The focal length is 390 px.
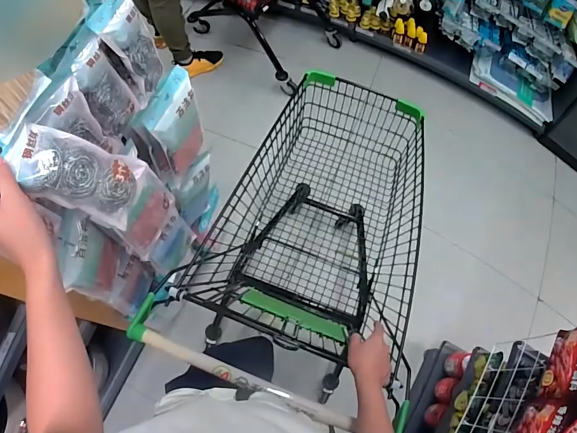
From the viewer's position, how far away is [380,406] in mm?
563

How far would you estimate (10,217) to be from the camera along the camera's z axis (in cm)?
34.2

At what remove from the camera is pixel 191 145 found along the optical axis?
0.859 metres

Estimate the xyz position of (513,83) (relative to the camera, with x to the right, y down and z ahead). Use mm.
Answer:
(1337, -793, 1906)

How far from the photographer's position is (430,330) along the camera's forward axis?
1553mm

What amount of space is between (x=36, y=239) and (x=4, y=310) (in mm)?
460

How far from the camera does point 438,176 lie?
1.754 meters

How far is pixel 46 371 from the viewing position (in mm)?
342

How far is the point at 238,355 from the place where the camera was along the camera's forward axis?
90.4 centimetres

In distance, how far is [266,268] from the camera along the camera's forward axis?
1.214 m

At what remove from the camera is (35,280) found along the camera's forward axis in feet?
1.161

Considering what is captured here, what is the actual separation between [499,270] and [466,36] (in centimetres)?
117.6

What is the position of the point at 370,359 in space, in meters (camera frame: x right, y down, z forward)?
(0.151, 0.236, 0.637)

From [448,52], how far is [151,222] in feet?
6.312

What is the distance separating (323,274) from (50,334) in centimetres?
94.4

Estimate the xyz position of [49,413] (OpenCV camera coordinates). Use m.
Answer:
(-0.253, 0.212, 0.329)
